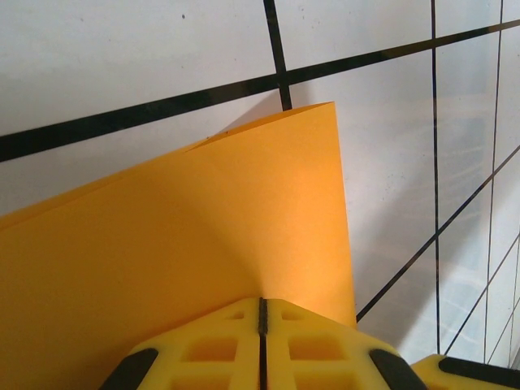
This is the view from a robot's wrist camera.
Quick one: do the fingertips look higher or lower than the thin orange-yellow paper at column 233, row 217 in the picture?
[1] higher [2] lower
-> 2
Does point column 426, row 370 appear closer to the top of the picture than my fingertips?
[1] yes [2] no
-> 2
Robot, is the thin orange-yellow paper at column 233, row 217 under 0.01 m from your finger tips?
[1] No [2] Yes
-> 1
